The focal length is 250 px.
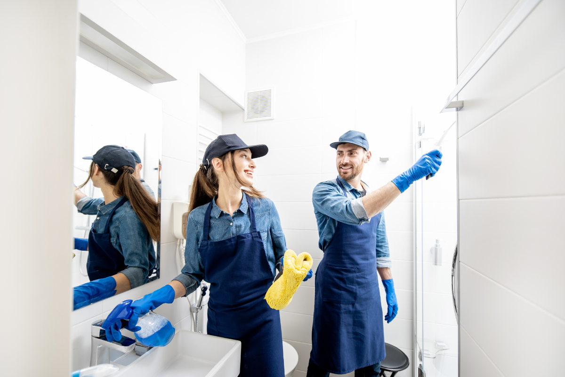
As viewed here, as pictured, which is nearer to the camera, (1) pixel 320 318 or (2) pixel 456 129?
(2) pixel 456 129

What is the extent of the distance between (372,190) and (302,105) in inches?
32.4

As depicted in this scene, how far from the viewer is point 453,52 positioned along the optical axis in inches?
36.9

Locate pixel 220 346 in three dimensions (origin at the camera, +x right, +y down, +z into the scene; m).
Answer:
(-0.25, 0.63, 0.99)

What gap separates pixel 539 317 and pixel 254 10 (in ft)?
6.83

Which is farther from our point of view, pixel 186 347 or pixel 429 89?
pixel 429 89

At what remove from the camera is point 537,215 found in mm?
412

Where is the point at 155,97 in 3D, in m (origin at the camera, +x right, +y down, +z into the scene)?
(-0.56, -0.40, 1.09)

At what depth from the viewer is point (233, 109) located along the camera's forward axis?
2.04 metres

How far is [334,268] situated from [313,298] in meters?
0.58

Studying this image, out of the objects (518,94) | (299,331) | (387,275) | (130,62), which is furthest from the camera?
(299,331)

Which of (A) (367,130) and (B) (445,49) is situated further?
(A) (367,130)

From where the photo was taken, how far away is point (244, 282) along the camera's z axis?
1074 millimetres

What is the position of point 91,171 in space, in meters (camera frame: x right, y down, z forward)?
(-0.63, -0.05, 0.81)

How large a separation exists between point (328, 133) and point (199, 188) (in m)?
1.04

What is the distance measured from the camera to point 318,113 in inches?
72.7

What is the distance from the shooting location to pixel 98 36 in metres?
0.83

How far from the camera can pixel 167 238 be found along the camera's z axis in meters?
1.19

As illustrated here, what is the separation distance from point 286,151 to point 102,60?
125 centimetres

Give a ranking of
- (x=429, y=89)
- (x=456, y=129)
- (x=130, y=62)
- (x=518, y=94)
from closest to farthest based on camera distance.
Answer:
(x=518, y=94)
(x=456, y=129)
(x=130, y=62)
(x=429, y=89)

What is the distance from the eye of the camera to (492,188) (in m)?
0.55

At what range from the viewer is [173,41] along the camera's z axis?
48.2 inches

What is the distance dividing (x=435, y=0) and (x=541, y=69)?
1595 mm
